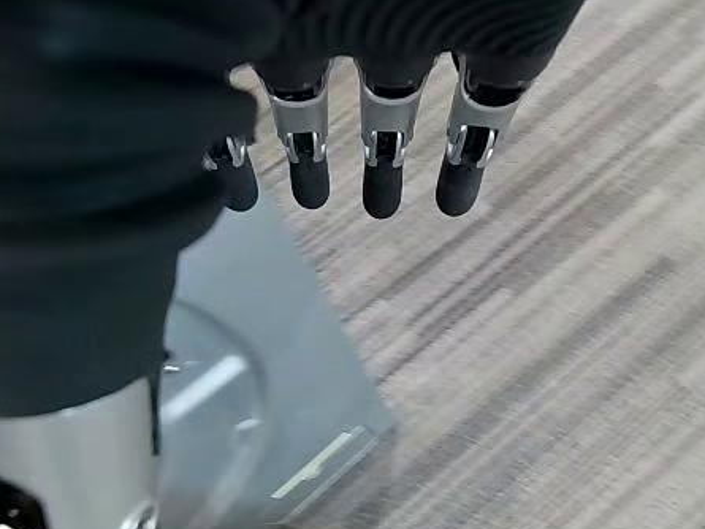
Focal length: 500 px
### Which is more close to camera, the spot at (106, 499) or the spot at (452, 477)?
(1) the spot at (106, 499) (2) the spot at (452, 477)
(1) the spot at (106, 499)

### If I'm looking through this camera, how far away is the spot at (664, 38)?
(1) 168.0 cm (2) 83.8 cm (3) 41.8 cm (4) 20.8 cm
(2) 83.8 cm

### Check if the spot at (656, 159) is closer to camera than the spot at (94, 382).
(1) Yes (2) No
(2) No

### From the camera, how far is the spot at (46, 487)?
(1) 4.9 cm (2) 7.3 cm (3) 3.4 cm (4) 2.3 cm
(2) 7.3 cm

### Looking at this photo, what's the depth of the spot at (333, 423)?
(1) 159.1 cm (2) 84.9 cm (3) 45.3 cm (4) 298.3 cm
(3) 45.3 cm

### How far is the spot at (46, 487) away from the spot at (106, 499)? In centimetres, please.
1.0 cm

